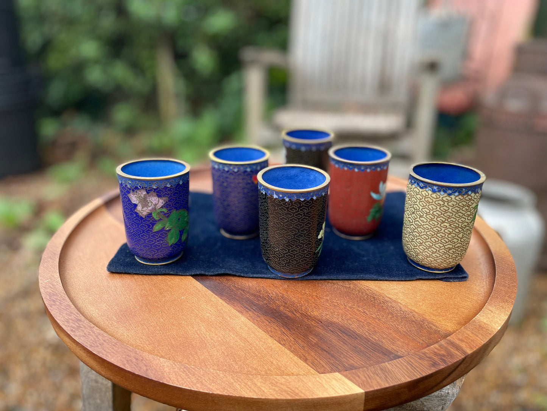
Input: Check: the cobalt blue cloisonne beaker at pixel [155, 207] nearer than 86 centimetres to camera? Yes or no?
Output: Yes
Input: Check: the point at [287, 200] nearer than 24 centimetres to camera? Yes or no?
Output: No
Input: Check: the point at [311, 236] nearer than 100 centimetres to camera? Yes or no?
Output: Yes
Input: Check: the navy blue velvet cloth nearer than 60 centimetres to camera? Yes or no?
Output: Yes
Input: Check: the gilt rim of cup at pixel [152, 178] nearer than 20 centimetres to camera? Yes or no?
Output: No
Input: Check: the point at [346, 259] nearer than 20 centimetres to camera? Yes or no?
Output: No
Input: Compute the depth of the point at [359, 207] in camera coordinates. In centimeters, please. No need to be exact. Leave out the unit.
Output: 52
